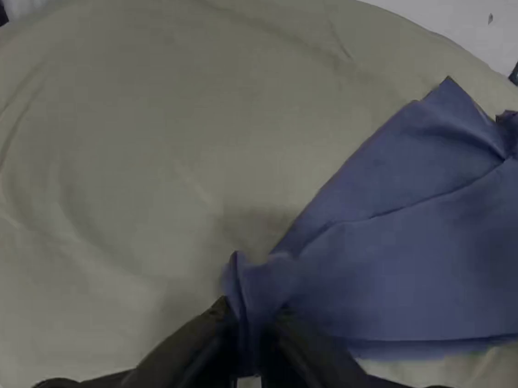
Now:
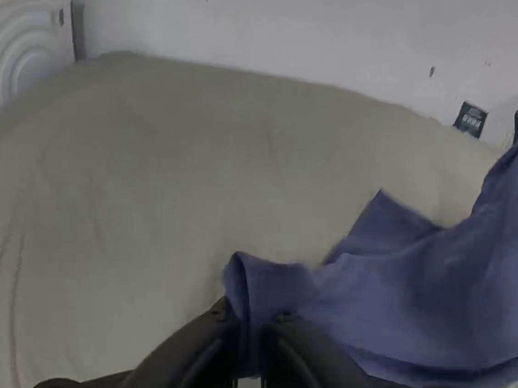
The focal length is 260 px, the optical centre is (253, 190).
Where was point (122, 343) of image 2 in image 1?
[134, 152]
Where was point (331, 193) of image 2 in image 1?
[393, 71]
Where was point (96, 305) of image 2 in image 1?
[113, 116]
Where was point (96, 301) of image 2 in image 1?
[114, 113]
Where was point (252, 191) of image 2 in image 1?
[309, 48]
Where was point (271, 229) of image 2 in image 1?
[331, 77]
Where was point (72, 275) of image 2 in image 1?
[92, 94]
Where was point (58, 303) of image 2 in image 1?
[66, 119]
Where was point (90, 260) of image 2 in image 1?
[117, 81]
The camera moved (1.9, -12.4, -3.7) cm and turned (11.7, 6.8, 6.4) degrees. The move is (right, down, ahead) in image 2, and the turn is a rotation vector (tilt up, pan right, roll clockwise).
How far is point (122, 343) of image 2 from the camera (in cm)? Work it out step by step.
Same point in image 1: (134, 152)
Lens distortion: too large to triangulate
Estimated depth: about 19.5 cm
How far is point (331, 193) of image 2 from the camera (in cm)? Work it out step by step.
Same point in image 1: (393, 71)
Lens distortion: too large to triangulate
Estimated depth: about 40.1 cm
